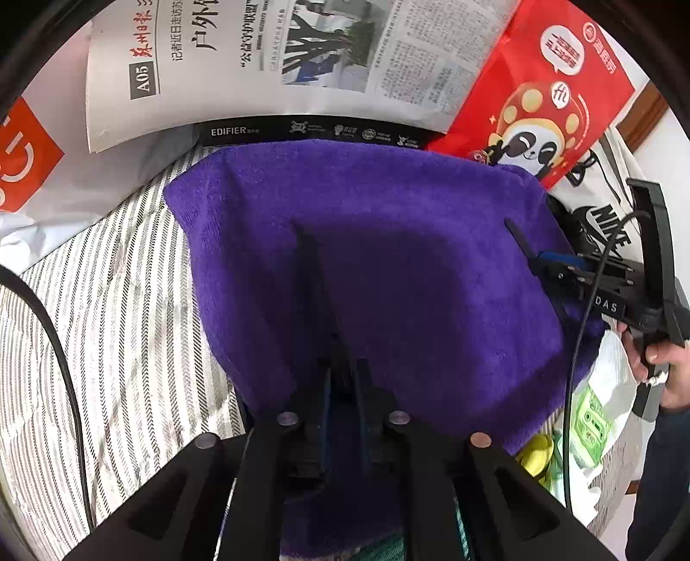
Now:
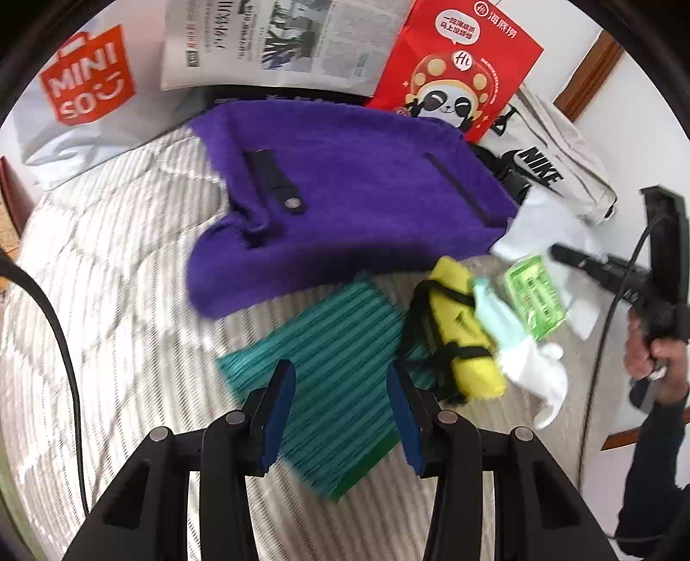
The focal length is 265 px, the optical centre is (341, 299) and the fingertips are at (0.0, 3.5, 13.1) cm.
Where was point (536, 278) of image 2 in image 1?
[590, 408]
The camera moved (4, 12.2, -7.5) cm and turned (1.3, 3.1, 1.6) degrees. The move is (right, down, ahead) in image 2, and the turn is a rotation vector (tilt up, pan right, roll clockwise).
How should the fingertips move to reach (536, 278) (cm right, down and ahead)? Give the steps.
In image 1: (590, 408)
Lens distortion: too large to triangulate
Estimated depth ~ 20.8 cm
Right of the camera ~ 19.2 cm
Down from the camera ~ -2.1 cm
Offset = (right, down, depth) - fingertips = (19.2, -2.1, 20.8) - (0.0, 3.5, 13.1) = (19.2, -5.6, 7.7) cm
Between the fingers? no
